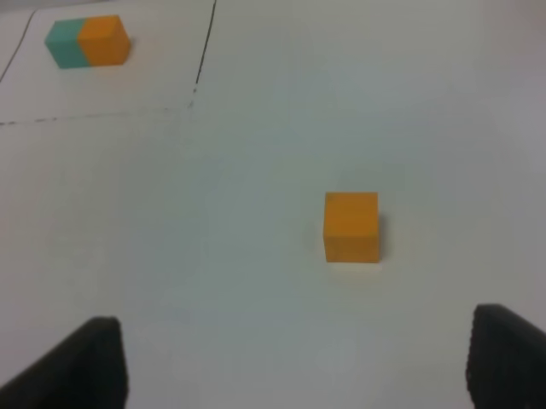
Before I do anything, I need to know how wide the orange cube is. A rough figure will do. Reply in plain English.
The breadth of the orange cube is about 40 mm.
